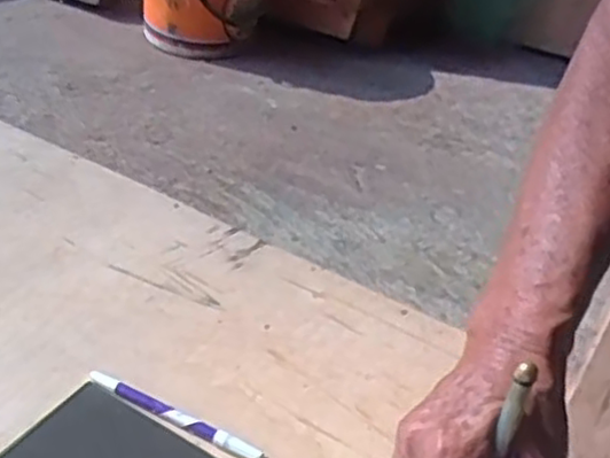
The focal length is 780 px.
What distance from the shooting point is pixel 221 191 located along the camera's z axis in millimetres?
879

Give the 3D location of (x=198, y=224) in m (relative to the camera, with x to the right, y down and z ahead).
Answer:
(-0.101, -0.004, 0.740)

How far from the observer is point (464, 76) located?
127.1 cm

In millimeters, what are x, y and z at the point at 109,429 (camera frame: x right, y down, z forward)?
(-133, 137, 512)

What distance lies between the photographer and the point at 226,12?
1164 millimetres

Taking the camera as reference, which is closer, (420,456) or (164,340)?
(420,456)

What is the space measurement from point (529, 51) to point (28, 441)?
1053mm

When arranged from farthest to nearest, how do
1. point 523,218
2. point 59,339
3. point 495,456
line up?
point 59,339 > point 523,218 > point 495,456

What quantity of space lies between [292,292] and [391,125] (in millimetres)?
455

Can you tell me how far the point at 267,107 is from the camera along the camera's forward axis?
109.2cm

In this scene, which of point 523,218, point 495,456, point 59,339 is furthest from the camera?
point 59,339

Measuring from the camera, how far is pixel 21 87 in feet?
3.333

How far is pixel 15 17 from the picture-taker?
1209mm

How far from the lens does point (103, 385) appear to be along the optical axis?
0.544 meters

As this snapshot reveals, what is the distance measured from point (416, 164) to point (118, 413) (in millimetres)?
582

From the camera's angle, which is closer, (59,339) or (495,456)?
(495,456)

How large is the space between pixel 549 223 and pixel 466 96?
30.36 inches

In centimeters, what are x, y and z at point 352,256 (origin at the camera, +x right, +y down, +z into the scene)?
(4.5, 3.0, 81.9)

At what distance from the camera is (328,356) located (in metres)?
0.625

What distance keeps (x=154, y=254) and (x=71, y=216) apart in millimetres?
95

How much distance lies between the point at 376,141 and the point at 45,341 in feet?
1.868

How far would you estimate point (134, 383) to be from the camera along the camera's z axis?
55.4 cm
